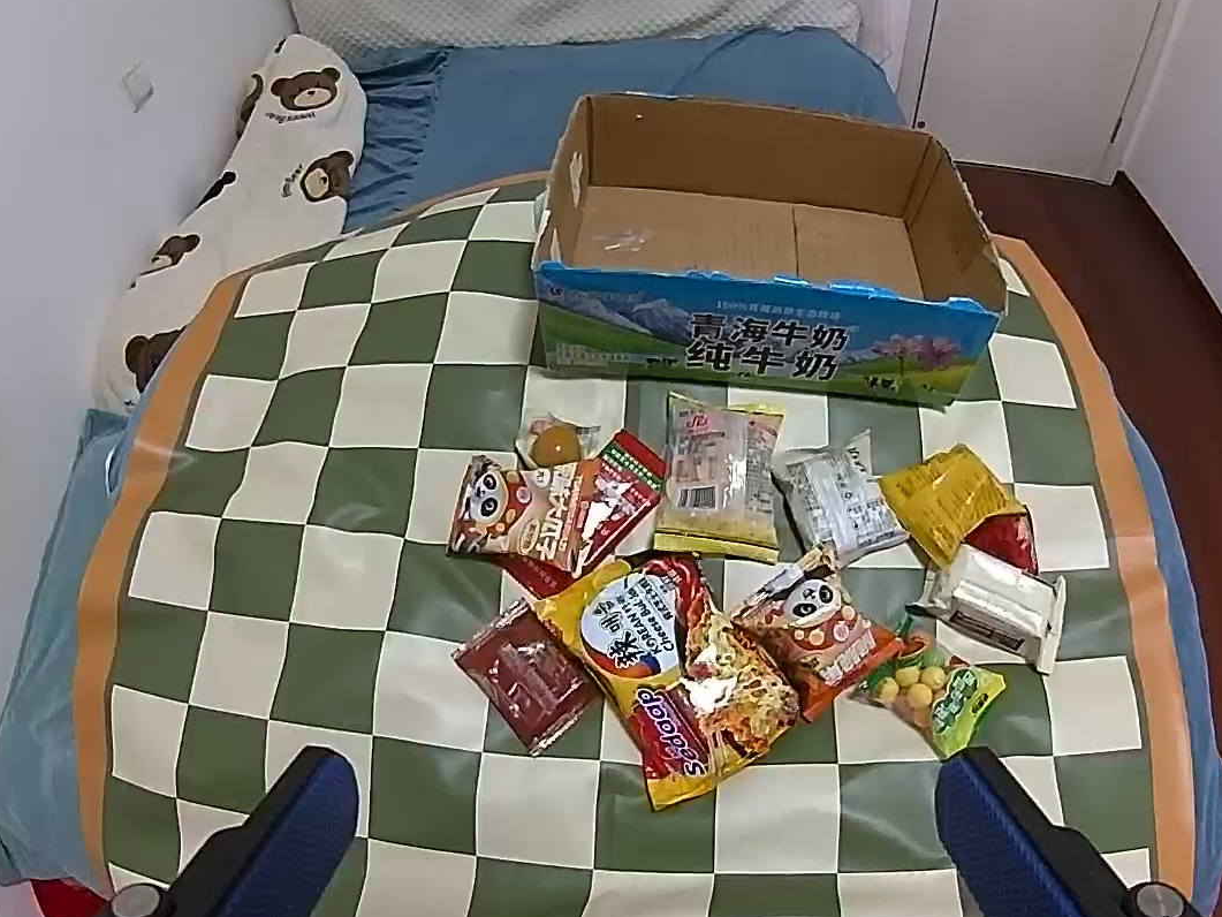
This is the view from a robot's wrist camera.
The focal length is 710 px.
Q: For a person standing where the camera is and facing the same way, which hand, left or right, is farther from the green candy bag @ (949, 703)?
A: left
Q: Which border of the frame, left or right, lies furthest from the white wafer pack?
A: left
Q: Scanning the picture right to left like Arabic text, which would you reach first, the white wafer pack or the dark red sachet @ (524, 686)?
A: the white wafer pack
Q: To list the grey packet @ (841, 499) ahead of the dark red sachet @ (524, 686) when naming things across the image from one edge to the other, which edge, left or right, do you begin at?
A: right
